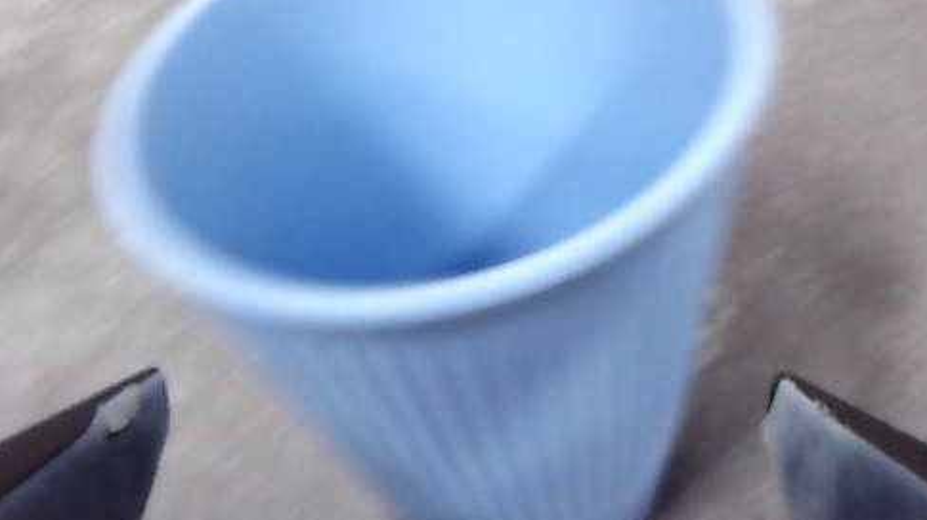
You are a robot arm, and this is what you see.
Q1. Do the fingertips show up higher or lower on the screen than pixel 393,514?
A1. Higher.

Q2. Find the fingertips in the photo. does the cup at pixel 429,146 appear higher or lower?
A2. Higher.

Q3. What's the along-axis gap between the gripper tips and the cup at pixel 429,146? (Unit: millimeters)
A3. 26

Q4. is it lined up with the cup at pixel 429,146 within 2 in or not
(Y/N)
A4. Y.

